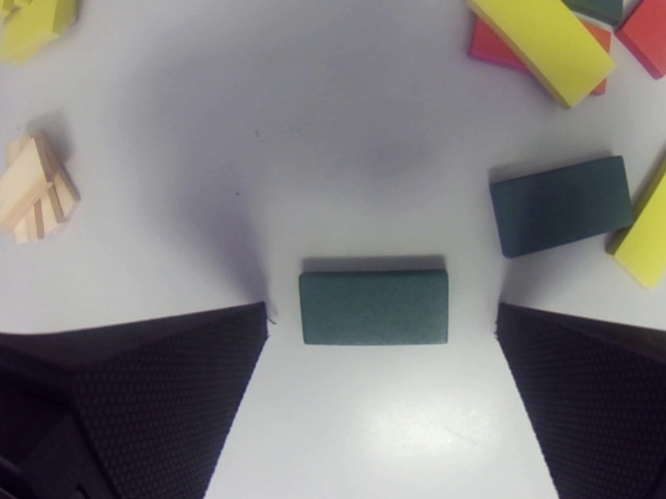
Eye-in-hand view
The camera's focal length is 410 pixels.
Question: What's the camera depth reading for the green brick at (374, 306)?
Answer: ~113 mm

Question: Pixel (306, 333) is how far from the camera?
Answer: ~118 mm

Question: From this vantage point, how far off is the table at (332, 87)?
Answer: ~110 mm

